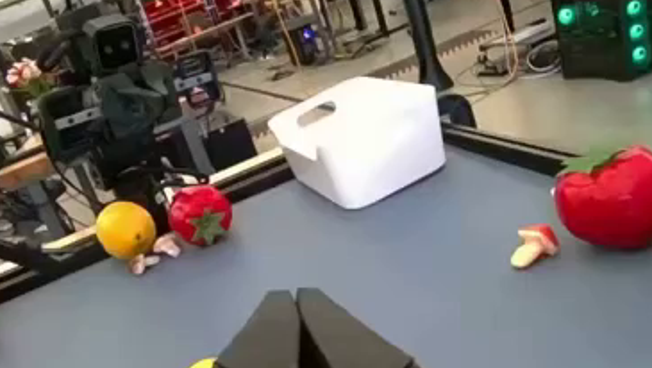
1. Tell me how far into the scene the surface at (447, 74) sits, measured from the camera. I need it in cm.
452.6 centimetres.
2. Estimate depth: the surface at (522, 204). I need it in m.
0.522 metres.
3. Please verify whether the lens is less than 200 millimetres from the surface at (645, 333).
No.
